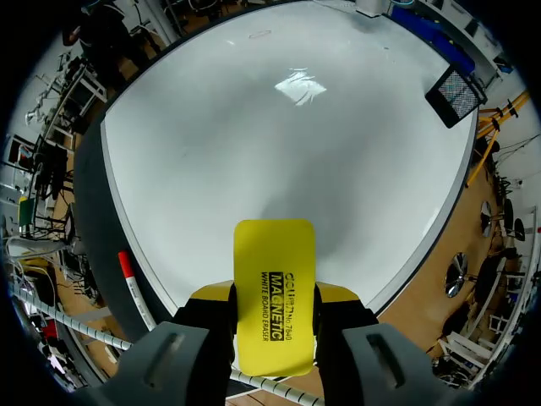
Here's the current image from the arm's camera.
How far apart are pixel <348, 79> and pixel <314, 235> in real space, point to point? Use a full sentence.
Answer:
The real-world distance between pixel <348, 79> and pixel <314, 235> is approximately 229 millimeters.
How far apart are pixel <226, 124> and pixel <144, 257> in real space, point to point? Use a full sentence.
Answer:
The real-world distance between pixel <226, 124> and pixel <144, 257> is approximately 191 millimeters.
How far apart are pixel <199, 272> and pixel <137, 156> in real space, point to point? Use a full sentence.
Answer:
The real-world distance between pixel <199, 272> and pixel <137, 156> is approximately 188 millimeters.
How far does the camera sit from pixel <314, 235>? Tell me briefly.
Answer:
The scene depth at pixel <314, 235> is 98 millimeters.
